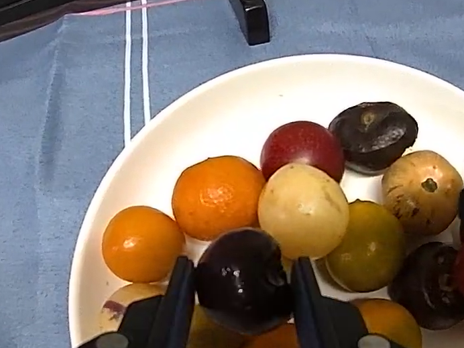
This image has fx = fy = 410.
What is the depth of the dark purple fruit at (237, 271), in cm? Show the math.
Physical span ≈ 3.1 cm
Edges: (226, 233), (256, 335)
Apparent span = sqrt((256 - 226)^2 + (335 - 233)^2) = 106 px
Distance = focal length * physical span / apparent span = 410 * 3.1 / 106 = 12.0 cm
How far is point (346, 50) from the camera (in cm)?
27.6
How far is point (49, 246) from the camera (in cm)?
20.9
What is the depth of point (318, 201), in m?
0.152
